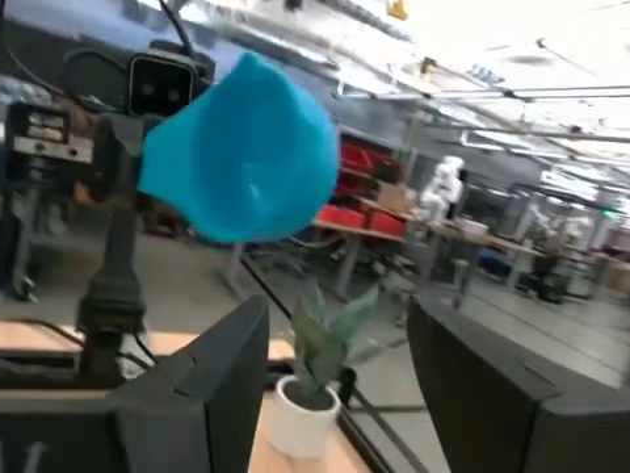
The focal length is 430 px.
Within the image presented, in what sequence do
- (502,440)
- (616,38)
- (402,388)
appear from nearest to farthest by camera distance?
(502,440)
(402,388)
(616,38)

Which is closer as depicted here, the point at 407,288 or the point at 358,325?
the point at 358,325

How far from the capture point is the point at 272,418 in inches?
23.23

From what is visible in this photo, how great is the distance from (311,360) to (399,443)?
6.200ft

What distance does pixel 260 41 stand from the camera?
4910 mm

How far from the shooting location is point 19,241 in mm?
2334

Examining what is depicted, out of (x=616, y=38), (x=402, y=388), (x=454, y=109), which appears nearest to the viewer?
(x=402, y=388)

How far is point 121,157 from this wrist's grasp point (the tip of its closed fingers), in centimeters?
20.9

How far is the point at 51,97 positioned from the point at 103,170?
0.214 ft

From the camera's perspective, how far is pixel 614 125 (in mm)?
5175

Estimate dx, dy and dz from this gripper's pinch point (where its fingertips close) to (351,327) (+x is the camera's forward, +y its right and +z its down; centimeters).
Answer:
(45.6, 4.1, 10.2)

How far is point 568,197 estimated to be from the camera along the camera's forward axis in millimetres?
5665

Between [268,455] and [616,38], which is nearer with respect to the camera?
[268,455]

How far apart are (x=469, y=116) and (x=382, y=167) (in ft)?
5.900

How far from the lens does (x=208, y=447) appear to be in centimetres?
5.8

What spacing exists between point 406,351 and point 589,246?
12.281 feet

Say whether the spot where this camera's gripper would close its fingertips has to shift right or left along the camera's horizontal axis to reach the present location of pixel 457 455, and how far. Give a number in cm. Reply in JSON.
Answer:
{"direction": "right", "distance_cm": 2.1}

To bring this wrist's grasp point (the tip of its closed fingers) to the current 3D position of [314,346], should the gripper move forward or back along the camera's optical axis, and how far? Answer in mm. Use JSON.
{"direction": "forward", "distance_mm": 441}

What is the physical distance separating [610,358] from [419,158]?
312.4cm

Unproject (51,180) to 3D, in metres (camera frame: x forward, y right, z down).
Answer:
(0.280, -0.180, -0.038)

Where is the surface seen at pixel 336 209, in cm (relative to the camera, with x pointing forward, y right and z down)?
(355.8, 17.4, -22.4)

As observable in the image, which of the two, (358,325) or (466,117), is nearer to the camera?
(358,325)

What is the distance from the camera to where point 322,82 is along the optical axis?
5386 mm

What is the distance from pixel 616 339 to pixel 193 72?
6.287 m

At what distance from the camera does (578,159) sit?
18.302ft

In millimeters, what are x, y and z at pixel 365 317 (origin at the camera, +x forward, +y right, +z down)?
(586, 68, 111)

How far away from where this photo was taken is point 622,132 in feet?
16.717
